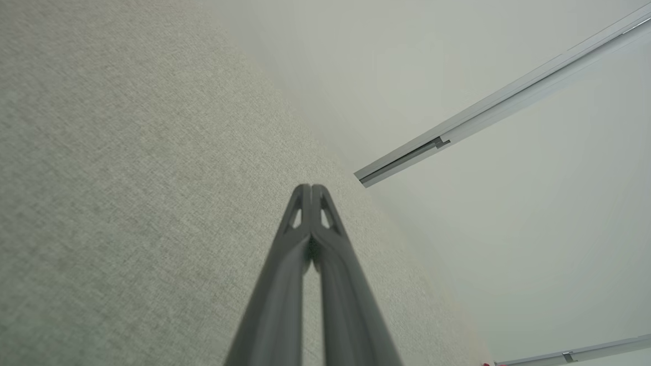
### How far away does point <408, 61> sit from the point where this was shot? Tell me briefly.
61.0cm, roughly.

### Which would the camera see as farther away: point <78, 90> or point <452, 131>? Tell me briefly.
Point <452, 131>, by depth.

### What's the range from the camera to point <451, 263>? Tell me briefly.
That's 90.0cm.

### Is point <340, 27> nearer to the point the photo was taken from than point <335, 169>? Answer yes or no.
no

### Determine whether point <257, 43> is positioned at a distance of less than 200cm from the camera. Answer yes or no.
yes

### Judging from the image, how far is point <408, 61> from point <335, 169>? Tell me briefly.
Around 38.2cm.

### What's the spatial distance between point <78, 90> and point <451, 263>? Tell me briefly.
My estimate is 98.5cm.

